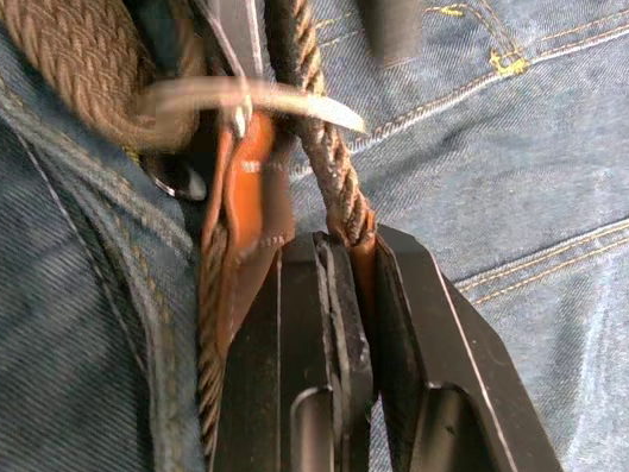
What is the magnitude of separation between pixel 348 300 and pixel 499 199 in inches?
5.21

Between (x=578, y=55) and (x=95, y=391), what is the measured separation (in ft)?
0.775

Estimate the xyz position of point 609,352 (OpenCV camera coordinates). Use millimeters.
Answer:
(130, 51, 206)

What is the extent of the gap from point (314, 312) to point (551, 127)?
180 millimetres

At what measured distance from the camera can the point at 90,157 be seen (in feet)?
0.345

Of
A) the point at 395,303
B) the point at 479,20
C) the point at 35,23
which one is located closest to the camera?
the point at 395,303

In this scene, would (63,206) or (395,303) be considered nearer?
(395,303)

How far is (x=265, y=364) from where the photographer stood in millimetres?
61

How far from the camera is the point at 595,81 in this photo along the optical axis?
217 mm

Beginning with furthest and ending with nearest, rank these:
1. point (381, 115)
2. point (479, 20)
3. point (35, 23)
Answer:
point (479, 20) → point (381, 115) → point (35, 23)

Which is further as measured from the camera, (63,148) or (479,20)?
(479,20)

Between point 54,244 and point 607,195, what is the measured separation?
0.226 m

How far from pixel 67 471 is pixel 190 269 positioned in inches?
2.08

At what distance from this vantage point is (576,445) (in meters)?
0.188

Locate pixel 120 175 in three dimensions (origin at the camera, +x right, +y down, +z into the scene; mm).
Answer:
(-45, -14, 107)

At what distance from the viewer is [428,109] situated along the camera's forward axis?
0.169 m

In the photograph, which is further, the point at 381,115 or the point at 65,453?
the point at 381,115

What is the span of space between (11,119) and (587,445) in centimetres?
23.0

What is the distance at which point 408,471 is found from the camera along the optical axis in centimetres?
6.7

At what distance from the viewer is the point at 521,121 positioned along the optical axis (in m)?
0.193

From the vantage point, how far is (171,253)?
0.360 ft

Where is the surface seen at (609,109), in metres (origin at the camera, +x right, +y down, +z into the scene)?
(0.141, -0.060, 0.220)

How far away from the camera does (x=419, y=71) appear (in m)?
0.169
